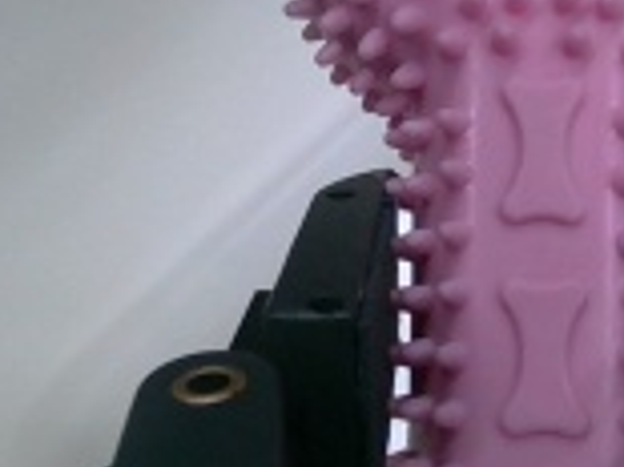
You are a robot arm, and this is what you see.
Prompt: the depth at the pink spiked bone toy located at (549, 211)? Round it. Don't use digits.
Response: Eight centimetres

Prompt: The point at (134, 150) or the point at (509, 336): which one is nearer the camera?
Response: The point at (509, 336)

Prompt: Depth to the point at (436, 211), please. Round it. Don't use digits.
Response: Eight centimetres

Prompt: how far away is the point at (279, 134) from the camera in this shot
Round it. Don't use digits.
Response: Thirty-two centimetres

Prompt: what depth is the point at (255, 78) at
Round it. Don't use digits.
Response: Twenty-nine centimetres

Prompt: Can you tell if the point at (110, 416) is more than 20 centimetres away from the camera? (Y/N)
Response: Y

